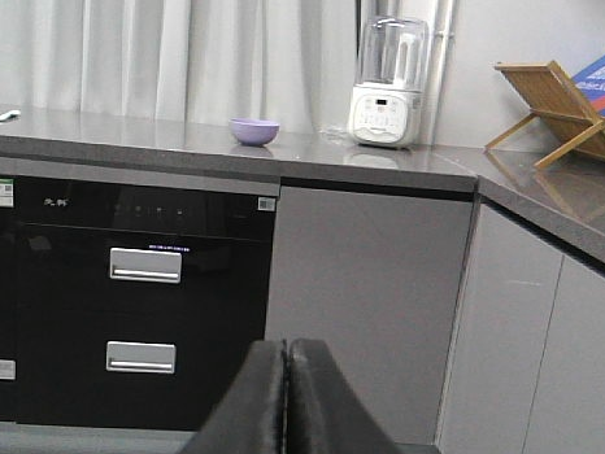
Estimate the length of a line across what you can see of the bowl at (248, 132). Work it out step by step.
Actual span ≈ 11.4 cm
Opposite edges: (231, 132), (277, 132)
Span in pixels = 277 - 231 = 46 px
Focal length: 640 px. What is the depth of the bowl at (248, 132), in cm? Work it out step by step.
Distance = focal length · actual span / span in pixels = 640 · 11.4 / 46 = 158.6 cm
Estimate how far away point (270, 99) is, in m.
2.079
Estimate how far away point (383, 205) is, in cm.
151.7
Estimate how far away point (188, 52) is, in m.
2.010
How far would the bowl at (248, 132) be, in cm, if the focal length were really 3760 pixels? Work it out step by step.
Distance = focal length · actual span / span in pixels = 3760 · 11.4 / 46 = 931.8 cm
